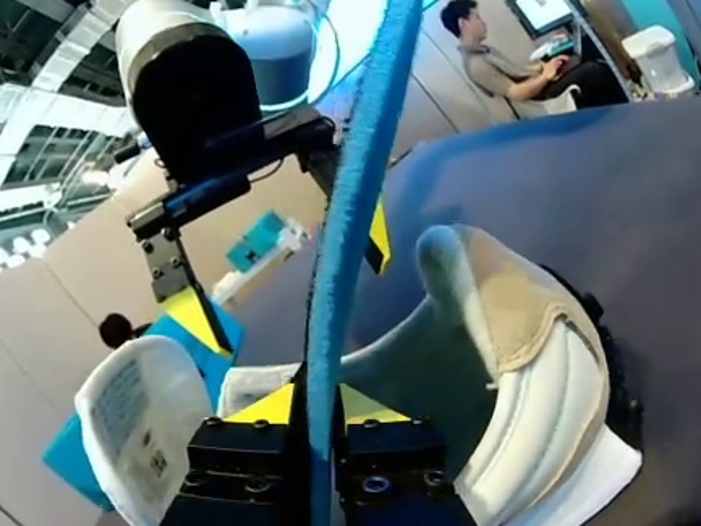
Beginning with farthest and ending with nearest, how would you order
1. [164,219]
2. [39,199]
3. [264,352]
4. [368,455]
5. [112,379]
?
1. [39,199]
2. [264,352]
3. [164,219]
4. [112,379]
5. [368,455]

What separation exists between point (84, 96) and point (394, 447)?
5.80 metres

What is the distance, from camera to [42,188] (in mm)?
4164

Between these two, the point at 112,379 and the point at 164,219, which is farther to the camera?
the point at 164,219

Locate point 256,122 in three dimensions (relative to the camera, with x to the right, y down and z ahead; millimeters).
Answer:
(-55, -84, 187)

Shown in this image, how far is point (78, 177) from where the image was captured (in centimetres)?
458.9

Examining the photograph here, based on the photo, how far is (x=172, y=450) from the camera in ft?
0.36

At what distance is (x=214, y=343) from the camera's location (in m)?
0.14

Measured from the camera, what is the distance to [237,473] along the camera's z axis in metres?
0.07

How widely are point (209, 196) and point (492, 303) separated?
163 millimetres

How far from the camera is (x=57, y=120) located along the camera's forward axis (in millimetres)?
3382

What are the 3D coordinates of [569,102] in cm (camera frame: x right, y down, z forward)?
(114.2, -79.9, 135.2)

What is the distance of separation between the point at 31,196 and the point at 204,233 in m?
4.93

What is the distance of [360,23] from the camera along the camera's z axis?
1.51m

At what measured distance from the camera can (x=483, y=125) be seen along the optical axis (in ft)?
6.28

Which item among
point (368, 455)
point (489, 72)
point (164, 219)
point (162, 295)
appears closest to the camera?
point (368, 455)

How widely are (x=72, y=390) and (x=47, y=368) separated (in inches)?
8.33

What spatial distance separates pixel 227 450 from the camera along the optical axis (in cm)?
7.0

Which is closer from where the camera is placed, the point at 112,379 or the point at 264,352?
the point at 112,379

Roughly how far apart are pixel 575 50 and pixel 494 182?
179.4 centimetres

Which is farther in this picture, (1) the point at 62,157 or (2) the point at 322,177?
(1) the point at 62,157

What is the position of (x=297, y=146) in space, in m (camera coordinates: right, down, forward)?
(-0.031, -0.070, 0.194)

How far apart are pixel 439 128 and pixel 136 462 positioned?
7.381 feet
